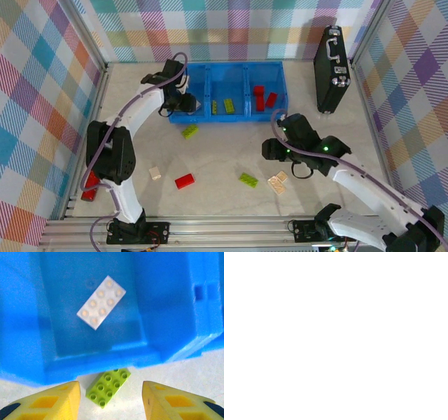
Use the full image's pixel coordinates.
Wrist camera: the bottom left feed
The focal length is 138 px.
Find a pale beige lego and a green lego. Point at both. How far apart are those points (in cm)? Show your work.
Pale beige lego: at (102, 302), depth: about 17.5 cm
Green lego: at (109, 389), depth: about 18.7 cm
Gap across the image: about 11.5 cm
Depth gap = 18.7 - 17.5 = 1.2 cm
Distance = sqrt(gap across the image^2 + depth gap^2) = sqrt(11.5^2 + 1.2^2) = 11.6 cm
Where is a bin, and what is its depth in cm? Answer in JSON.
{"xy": [21, 329], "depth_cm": 11.1}
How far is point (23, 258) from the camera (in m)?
0.14
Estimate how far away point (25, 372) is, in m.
0.10
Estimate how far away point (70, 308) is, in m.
0.19
